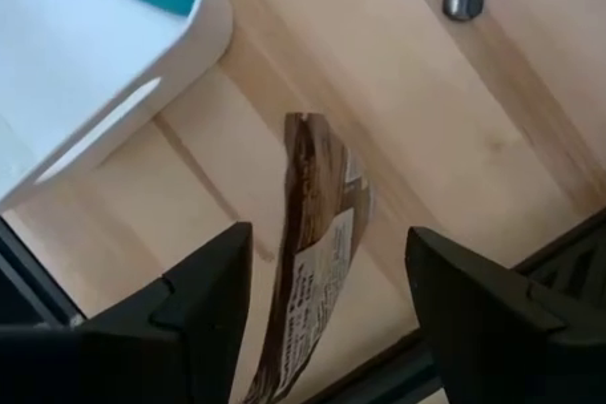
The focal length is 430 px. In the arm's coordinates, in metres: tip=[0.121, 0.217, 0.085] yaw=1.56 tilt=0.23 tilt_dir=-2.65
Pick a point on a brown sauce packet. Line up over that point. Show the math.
Brown sauce packet: pixel (311, 259)
Spot straight below the gripper: (334, 220)
Offset right in the picture ≈ -0.006 m
Offset up in the picture ≈ -0.007 m
Picture right, in the arm's axes = (cos(yaw), sin(yaw)) = (cos(1.56), sin(1.56)) = (0.011, 1.000)
Picture up, in the arm's axes = (-sin(yaw), cos(yaw)) = (-1.000, 0.011)
Move = offset right · picture right + offset up · picture up = -0.006 · (0.011, 1.000) + (-0.007) · (-1.000, 0.011) = (0.007, -0.006) m
Target = tip + move = (0.121, 0.217) + (0.007, -0.006) = (0.128, 0.211) m
Length of the move = √(0.007² + (-0.006)²) = 0.009 m
Already lined up (within 0.02 m)? 0.009 < 0.02, so yes
